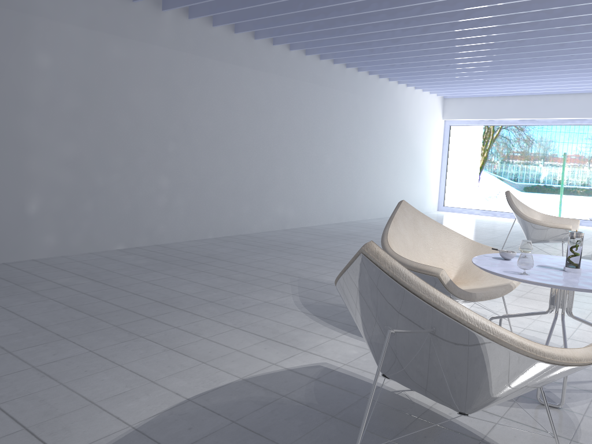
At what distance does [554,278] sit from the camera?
219 cm

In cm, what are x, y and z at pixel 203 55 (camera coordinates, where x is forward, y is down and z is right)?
(581, -189, -104)

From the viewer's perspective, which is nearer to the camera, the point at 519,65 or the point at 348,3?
the point at 348,3

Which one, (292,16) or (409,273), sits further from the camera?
(292,16)

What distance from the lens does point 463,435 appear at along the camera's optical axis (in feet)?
6.25

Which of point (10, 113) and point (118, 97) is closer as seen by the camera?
point (10, 113)

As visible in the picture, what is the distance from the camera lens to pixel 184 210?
19.2 ft

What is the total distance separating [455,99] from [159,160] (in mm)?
7536

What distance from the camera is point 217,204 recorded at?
6.23m

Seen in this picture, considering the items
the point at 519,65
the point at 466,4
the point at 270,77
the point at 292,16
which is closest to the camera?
the point at 466,4

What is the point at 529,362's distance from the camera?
141 cm

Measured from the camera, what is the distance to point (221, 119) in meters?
6.13

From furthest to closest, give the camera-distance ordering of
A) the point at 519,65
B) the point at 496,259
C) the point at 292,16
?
the point at 519,65 → the point at 292,16 → the point at 496,259

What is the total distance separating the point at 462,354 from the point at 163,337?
179 centimetres

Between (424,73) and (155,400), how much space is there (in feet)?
24.6

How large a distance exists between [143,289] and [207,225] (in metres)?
2.45

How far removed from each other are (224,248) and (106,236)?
121 cm

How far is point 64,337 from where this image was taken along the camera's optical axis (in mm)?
2700

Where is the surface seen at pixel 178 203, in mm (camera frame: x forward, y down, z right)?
(5761, -211, -1322)

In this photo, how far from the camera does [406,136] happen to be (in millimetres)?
9890

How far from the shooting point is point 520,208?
581 centimetres

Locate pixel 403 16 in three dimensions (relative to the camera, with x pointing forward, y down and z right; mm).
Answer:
(5149, -2064, 1083)

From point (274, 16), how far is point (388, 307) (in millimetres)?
4925
